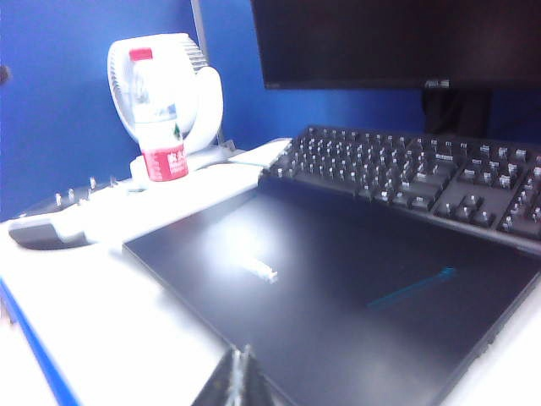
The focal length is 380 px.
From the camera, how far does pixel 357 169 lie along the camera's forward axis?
52.7 cm

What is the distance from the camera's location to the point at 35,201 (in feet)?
2.61

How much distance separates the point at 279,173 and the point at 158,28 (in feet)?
1.83

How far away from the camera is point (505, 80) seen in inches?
16.20

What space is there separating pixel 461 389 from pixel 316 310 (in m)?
0.10

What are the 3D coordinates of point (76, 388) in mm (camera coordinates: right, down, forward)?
(-157, 148, 304)

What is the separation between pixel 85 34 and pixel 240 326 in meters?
0.77

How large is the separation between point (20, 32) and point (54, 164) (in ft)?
0.84

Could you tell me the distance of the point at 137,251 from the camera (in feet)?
1.37

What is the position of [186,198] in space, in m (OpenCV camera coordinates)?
(-0.138, -0.005, 0.594)

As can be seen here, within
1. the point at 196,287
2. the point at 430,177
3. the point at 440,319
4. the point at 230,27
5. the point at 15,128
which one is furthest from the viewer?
the point at 230,27

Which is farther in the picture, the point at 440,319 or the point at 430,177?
the point at 430,177

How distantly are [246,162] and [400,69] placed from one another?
1.084 feet

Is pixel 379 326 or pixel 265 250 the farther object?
pixel 265 250

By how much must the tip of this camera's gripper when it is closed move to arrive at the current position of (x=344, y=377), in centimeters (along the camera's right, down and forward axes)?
(5.1, 6.9, 13.8)

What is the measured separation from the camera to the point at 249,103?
3.119 ft

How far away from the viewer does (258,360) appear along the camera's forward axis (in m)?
0.26

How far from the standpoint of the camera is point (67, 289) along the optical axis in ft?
1.49

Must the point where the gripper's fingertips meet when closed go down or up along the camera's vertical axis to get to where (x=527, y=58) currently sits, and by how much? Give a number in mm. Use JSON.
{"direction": "up", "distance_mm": 182}

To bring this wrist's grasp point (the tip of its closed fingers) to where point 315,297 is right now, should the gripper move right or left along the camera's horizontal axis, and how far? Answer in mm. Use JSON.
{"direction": "right", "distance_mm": 41}

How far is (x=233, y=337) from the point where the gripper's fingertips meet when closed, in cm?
19.3

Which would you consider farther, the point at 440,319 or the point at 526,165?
the point at 526,165

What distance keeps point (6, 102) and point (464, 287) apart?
827mm

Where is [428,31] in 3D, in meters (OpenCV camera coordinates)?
(0.177, -0.197, 0.447)

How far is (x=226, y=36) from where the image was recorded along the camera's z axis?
0.93 metres

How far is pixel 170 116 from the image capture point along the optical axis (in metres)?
0.56

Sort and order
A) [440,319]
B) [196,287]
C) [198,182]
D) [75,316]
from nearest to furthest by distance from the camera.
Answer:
[440,319]
[196,287]
[75,316]
[198,182]
